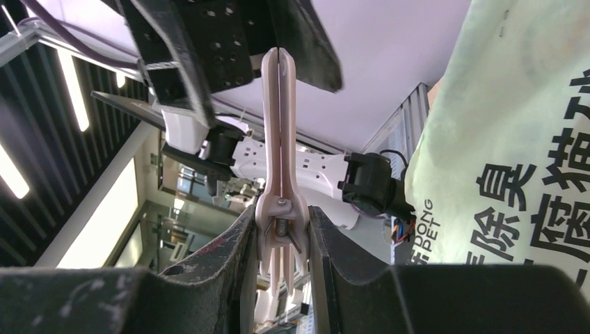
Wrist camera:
<question>how far the bag @ [498, 174] from gripper fingers
(in centimetres) Roughly is fine. Write numbers in words.</question>
<answer>eleven centimetres</answer>
